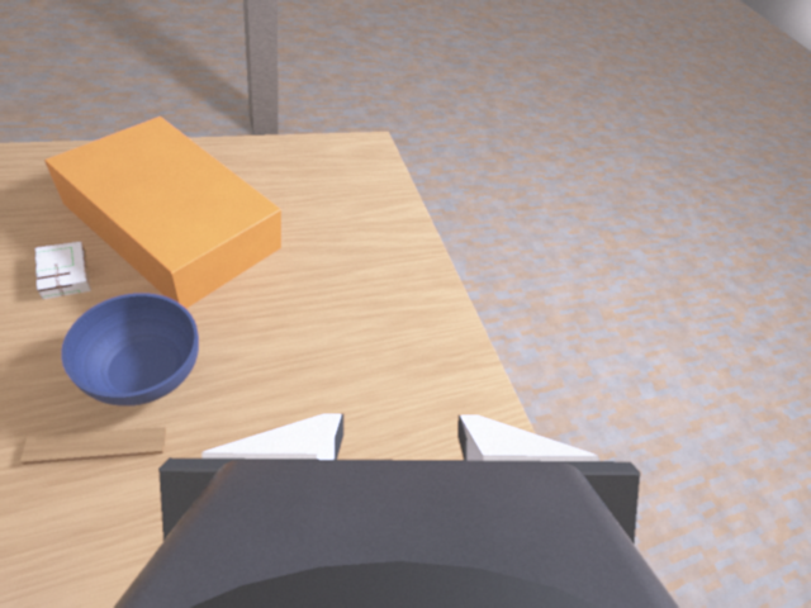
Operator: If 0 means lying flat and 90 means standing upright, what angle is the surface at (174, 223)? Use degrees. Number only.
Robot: 0
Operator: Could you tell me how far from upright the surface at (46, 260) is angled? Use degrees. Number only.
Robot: 90
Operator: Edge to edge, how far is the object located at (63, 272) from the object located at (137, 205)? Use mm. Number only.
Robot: 21
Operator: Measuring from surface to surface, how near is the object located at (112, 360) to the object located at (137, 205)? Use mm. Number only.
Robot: 18
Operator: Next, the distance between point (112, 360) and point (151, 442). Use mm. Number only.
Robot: 90
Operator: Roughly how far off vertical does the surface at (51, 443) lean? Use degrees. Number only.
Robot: 90
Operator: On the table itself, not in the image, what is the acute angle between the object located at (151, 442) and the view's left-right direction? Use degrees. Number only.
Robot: 9
